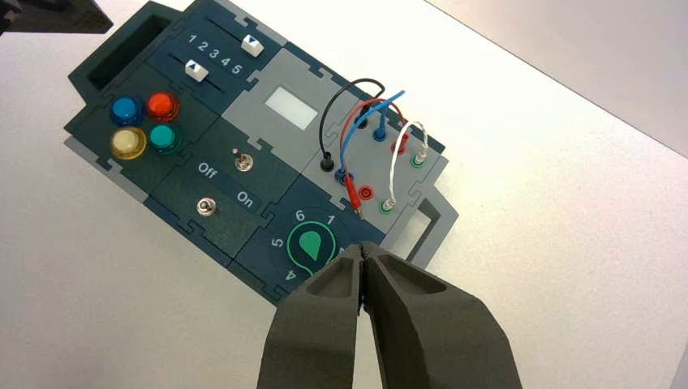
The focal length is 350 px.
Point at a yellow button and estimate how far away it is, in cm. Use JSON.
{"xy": [127, 143], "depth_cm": 31.5}
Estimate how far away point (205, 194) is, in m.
0.316
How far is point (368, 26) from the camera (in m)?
0.476
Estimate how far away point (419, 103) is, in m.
0.451
